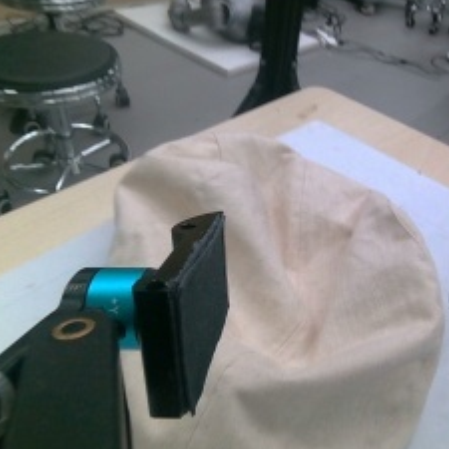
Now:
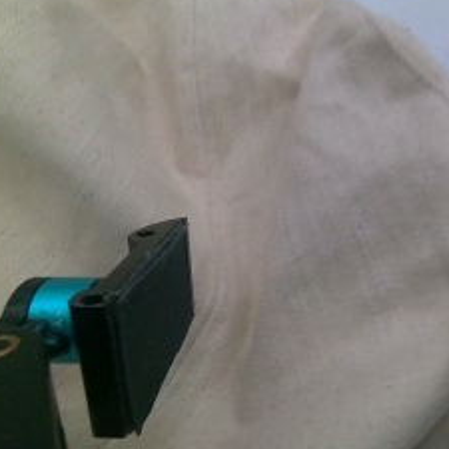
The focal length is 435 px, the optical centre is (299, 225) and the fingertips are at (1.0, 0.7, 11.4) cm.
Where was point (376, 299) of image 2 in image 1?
[378, 322]
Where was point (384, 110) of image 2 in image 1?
[390, 244]
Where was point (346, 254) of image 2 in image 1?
[367, 302]
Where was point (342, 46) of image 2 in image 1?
[375, 215]
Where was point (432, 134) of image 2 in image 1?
[409, 256]
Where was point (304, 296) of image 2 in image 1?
[346, 318]
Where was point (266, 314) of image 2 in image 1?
[327, 325]
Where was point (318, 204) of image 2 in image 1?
[357, 279]
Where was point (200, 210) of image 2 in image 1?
[293, 286]
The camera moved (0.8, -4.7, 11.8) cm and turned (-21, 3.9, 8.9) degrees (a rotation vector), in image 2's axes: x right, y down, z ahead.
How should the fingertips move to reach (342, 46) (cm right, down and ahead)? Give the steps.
Match in image 1: (375, 215)
Lens distortion: small
Corrected for the turn = (375, 215) rotated by (21, -3.9, -8.9) degrees = (334, 37)
Shift in y = 37 − 46 = -9 px, too small to triangulate
Depth ≈ 15.7 cm
Right of the camera = (x − centre x) × depth / focal length = (342 − 299) × 15.7 / 435 = 1.6 cm
Down from the camera = (y − centre y) × depth / focal length = (46 − 225) × 15.7 / 435 = -6.5 cm
From the fingertips = (right, down, depth) − fingertips = (1.6, -6.5, 15.7) − (1.0, 0.7, 11.4) = (0.6, -7.2, 4.3) cm
Between the fingers? no
